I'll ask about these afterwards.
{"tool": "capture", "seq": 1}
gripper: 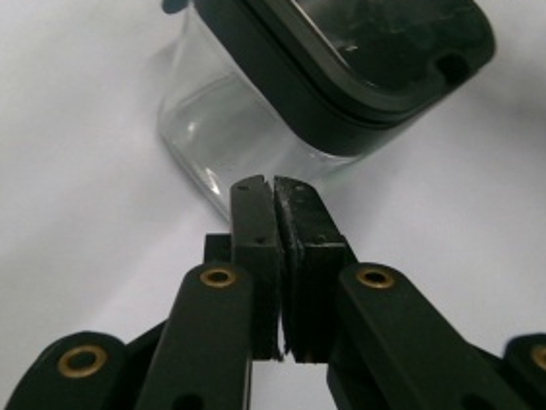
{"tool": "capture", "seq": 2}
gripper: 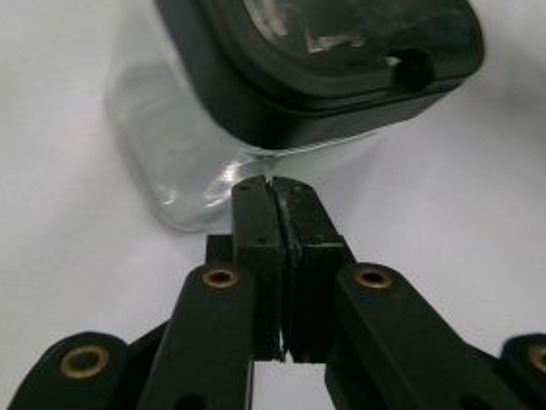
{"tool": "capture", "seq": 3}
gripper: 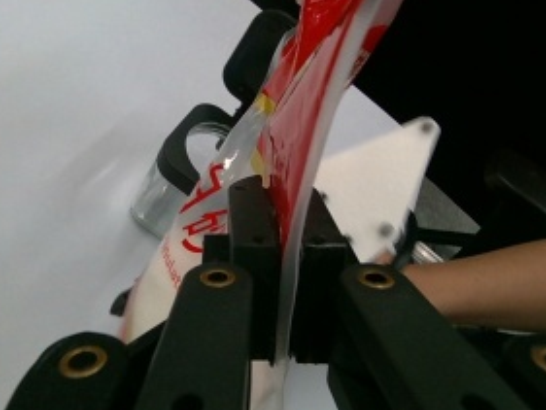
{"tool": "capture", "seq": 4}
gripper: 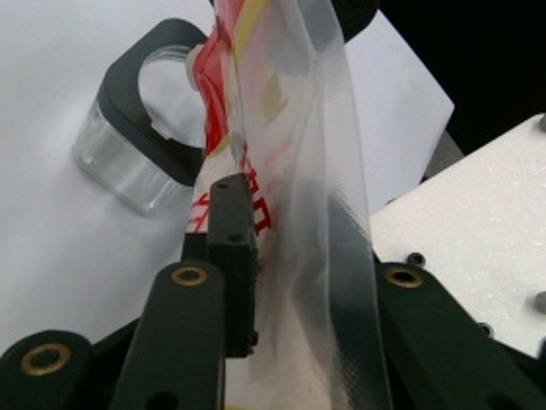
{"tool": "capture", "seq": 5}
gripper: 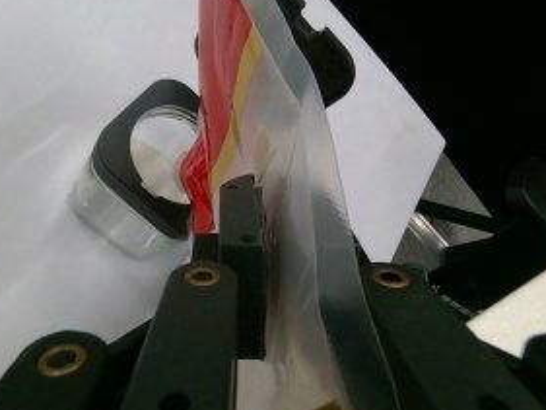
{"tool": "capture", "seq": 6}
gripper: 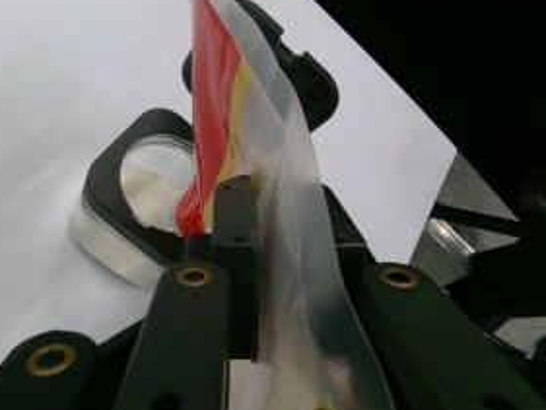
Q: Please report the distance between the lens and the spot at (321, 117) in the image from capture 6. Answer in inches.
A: 8.0 inches
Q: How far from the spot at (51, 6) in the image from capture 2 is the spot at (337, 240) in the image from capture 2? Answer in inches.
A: 5.9 inches
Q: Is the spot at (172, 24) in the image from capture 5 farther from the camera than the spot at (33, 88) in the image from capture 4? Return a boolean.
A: True
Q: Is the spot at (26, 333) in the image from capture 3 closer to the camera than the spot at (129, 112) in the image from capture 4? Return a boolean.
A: False
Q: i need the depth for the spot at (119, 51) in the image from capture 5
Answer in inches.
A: 12.2 inches
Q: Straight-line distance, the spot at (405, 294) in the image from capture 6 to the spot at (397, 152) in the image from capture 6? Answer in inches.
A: 16.2 inches
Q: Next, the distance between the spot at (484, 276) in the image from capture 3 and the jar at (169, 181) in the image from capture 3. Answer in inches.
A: 9.6 inches
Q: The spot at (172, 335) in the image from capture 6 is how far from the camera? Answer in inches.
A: 2.4 inches
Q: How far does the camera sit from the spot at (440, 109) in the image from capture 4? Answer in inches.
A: 19.7 inches
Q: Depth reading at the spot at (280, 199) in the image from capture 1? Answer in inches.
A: 3.8 inches
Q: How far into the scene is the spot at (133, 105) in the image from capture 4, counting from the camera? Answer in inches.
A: 7.4 inches
